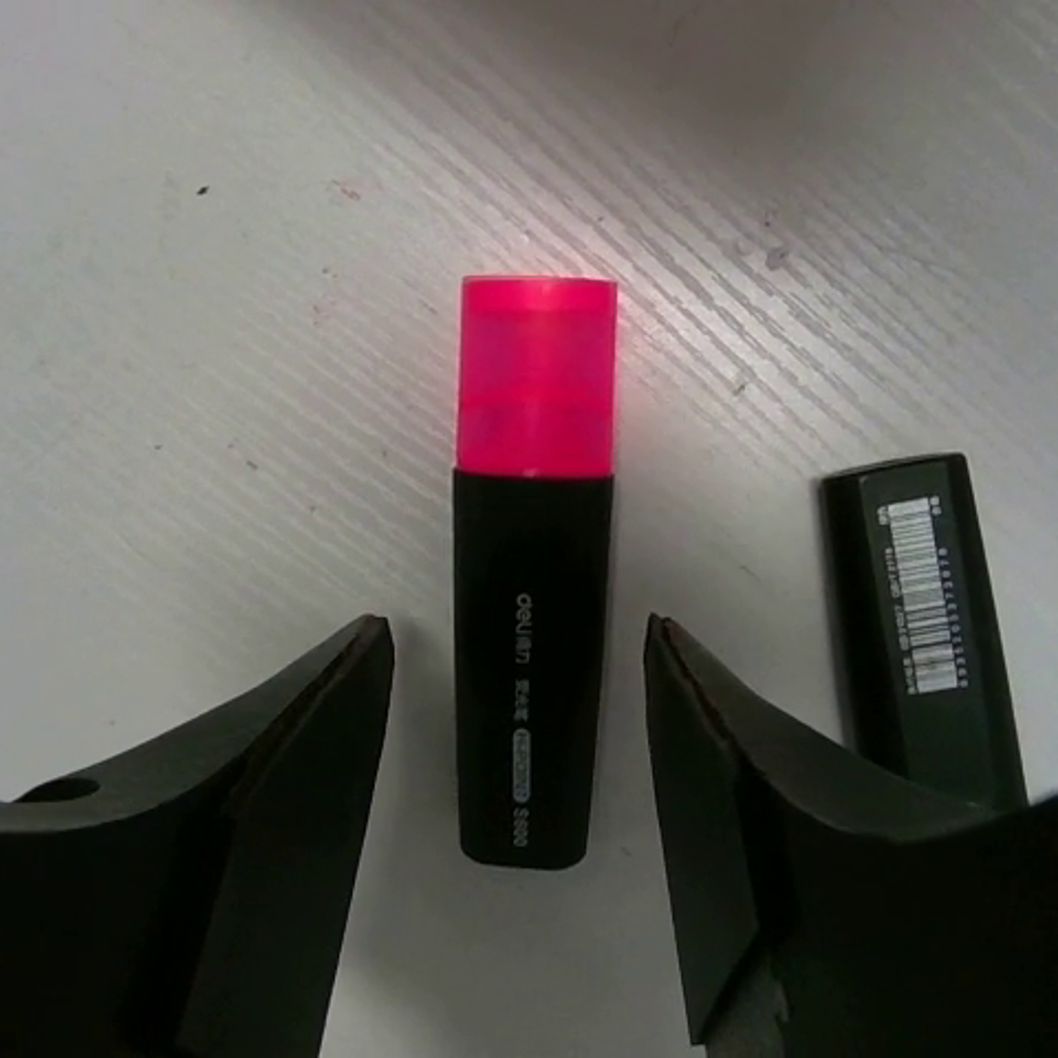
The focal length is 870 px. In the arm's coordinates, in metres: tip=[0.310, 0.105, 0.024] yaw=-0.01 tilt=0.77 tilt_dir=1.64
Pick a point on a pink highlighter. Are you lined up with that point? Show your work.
Pink highlighter: pixel (536, 598)
Spot straight below the gripper: (515, 638)
Error right in the picture ≈ 0.004 m
Error up in the picture ≈ 0.007 m
Picture right, in the arm's axes = (cos(yaw), sin(yaw)) = (cos(-0.01), sin(-0.01)) = (1.000, -0.010)
Picture up, in the arm's axes = (-sin(yaw), cos(yaw)) = (0.010, 1.000)
Move = error right × picture right + error up × picture up = 0.004 × (1.000, -0.010) + 0.007 × (0.010, 1.000) = (0.004, 0.007) m
New position = tip + move = (0.310, 0.105) + (0.004, 0.007) = (0.314, 0.112) m
Distance to move = √(0.004² + 0.007²) = 0.008 m
Lined up (within 0.02 m)? 0.008 < 0.02, so yes
